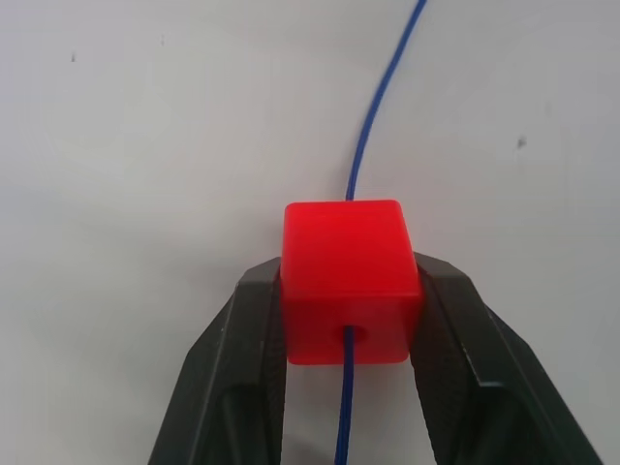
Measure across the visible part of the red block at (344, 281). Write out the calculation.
True size ~ 2.8 cm
Endpoints: (281, 283), (419, 280)
Apparent size = sqrt((419 - 281)**2 + (283 - 280)**2) = 138 px
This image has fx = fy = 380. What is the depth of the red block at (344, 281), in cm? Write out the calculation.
Depth = focal length * true size / apparent size = 380 * 2.8 / 138 = 7.7 cm
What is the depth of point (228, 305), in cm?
7.5
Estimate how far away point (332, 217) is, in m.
0.091
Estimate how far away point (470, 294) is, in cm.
7.1
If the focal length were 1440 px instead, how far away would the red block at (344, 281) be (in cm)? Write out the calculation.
Depth = focal length * true size / apparent size = 1440 * 2.8 / 138 = 29.2 cm
